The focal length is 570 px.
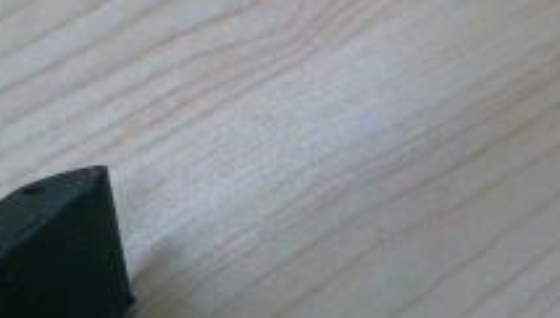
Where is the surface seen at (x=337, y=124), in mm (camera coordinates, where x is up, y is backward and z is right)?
(6, -110, 11)

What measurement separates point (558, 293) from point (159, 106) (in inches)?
3.21

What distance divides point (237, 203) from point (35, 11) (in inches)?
2.41

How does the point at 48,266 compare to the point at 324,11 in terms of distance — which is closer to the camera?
the point at 48,266

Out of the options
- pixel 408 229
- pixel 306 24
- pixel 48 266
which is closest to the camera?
pixel 48 266

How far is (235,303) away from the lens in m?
0.097

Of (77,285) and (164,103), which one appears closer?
(77,285)

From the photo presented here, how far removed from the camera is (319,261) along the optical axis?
9.8 cm

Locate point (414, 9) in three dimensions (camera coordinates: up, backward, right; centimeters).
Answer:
(3.1, -11.9, 2.8)

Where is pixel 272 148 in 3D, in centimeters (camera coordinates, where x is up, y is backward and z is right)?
(0.2, -10.9, -0.1)

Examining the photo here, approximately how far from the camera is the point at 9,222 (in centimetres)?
7.1

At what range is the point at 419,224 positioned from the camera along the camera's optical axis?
0.324 ft

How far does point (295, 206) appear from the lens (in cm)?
10.3

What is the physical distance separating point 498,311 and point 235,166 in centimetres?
5.4

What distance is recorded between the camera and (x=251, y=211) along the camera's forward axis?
10.4 cm

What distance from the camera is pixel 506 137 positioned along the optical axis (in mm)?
104

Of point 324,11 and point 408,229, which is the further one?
point 324,11

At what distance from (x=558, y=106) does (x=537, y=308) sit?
4.1 cm

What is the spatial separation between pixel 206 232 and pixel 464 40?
0.064 meters

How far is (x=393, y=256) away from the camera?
97 millimetres

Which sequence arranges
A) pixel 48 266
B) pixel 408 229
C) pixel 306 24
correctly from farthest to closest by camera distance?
pixel 306 24 > pixel 408 229 > pixel 48 266

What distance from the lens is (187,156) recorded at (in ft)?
0.363

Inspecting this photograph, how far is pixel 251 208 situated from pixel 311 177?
1.2 centimetres
